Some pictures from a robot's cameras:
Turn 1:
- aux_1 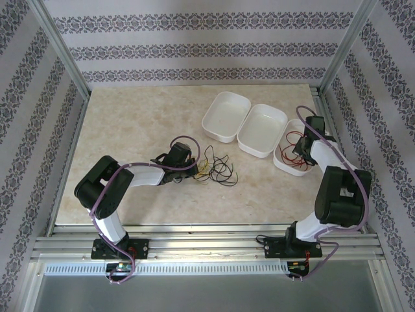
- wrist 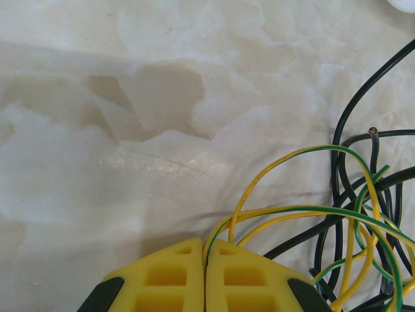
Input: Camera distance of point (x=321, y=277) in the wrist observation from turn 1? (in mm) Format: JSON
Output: {"answer_mm": 119}
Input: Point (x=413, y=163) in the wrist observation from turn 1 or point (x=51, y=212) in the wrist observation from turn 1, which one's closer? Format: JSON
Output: {"answer": "point (x=51, y=212) in the wrist observation from turn 1"}
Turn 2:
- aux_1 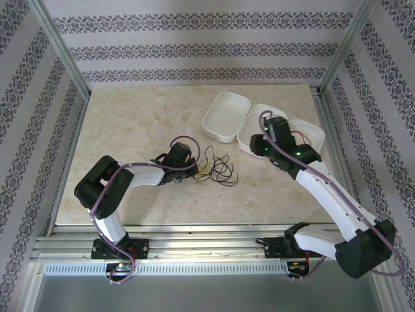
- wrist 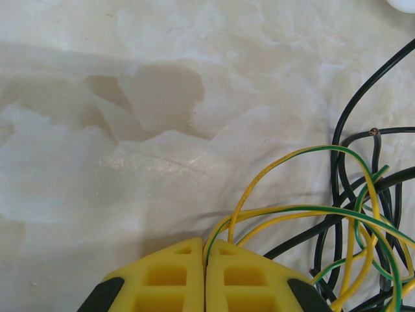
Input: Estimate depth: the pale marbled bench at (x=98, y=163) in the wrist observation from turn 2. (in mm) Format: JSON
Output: {"answer_mm": 77}
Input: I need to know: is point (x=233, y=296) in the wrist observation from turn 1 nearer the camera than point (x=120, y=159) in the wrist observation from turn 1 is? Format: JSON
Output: {"answer": true}
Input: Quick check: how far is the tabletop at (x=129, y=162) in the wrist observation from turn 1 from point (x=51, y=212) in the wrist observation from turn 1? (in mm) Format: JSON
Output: {"answer_mm": 26}
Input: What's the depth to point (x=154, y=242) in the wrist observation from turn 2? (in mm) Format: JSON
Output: {"answer_mm": 87}
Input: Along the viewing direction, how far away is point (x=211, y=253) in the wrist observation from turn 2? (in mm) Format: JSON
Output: {"answer_mm": 78}
